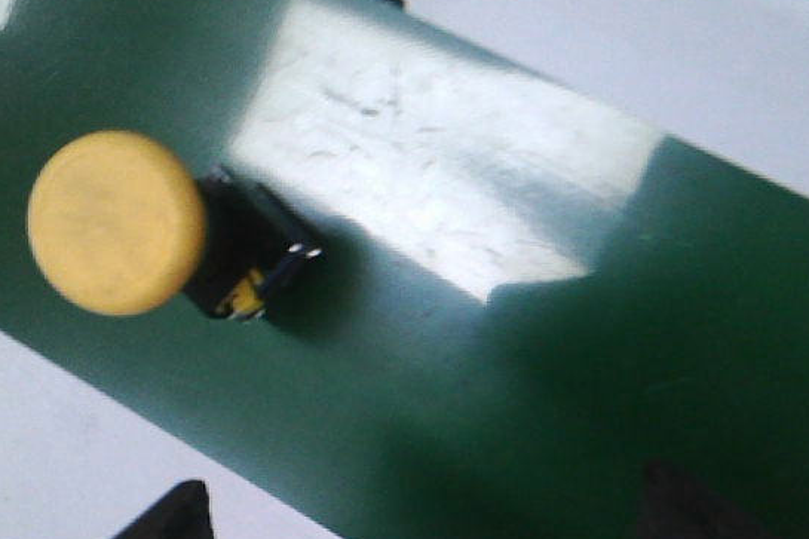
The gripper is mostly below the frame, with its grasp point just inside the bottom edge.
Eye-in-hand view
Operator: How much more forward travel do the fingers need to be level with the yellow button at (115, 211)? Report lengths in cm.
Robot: 4.6
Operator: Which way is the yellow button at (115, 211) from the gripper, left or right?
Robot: left
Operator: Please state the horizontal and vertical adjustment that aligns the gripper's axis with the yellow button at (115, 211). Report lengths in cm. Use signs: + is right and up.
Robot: [-6.3, 4.2]
